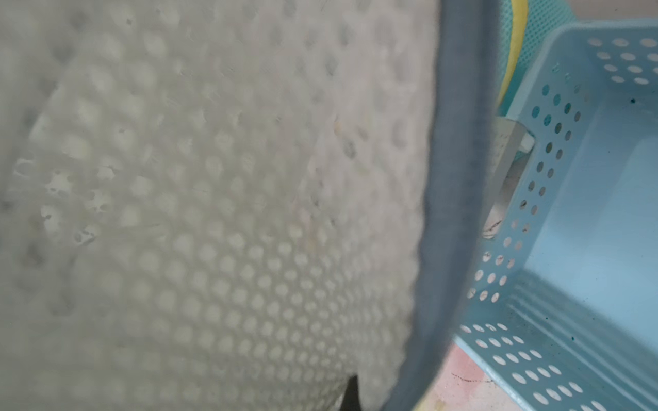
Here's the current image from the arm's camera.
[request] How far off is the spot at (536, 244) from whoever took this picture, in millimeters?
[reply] 272 mm.
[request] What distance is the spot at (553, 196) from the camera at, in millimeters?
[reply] 263 mm.
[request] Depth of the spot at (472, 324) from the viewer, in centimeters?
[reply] 25.3 cm.
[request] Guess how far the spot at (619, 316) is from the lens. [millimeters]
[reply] 217 mm.
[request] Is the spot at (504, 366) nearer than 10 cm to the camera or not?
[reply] No.
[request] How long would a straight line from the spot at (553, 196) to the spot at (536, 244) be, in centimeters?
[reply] 4.0 cm.
